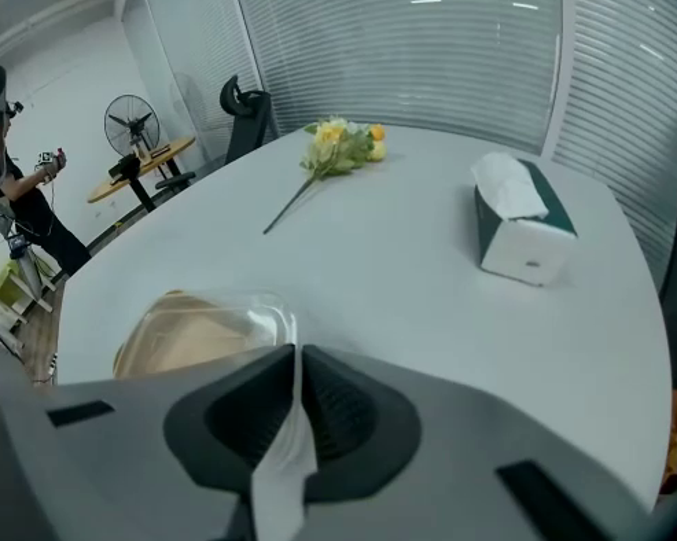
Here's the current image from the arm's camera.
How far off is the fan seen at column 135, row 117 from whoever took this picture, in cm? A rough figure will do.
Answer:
Depth: 119cm.
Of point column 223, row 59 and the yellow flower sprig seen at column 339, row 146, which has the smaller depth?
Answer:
Closer: the yellow flower sprig seen at column 339, row 146
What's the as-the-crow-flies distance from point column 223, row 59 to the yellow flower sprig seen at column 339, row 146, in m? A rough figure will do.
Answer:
It's about 1.07m.
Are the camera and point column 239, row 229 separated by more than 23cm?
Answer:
yes
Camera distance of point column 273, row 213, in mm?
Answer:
Point column 273, row 213 sits about 326mm away.
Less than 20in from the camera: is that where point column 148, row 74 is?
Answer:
no
